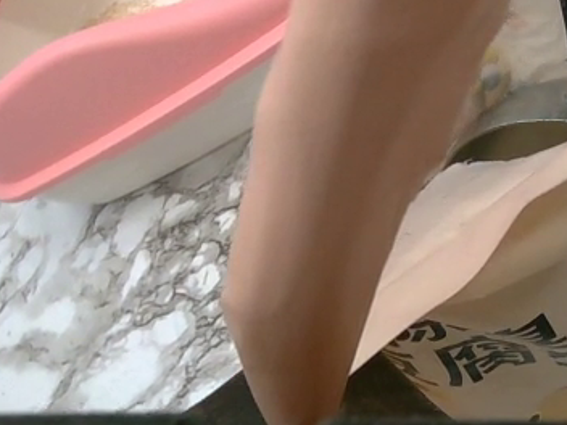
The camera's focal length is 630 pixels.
I need the actual distance from the spot at pixel [152, 390] to the spot at pixel [63, 8], not the on-screen one. Give it in cm. Reply in plain English.

Best guess: 39.5 cm.

is the spot at pixel [74, 15] behind the spot at pixel [110, 298] depth-wise
Reply YES or NO.

YES

I need to know: is the spot at pixel [91, 168] over 20 cm from the camera? Reply YES or NO.

YES

Can you tell me which is farther away, the spot at pixel [152, 390] or the spot at pixel [63, 8]? Reply in plain English.

The spot at pixel [63, 8], I'd say.

From the spot at pixel [136, 195], how far is the spot at pixel [110, 298], in cm? Reply in plain English.

That's roughly 8.7 cm.

How far is the spot at pixel [91, 168] from the spot at pixel [74, 15], in cm? Reply in plain English.

I'd say 26.8 cm.

Estimate the distance from the camera to the spot at pixel [136, 195]. Give it in cm. Reply in plain English.

Estimated at 54.1 cm.

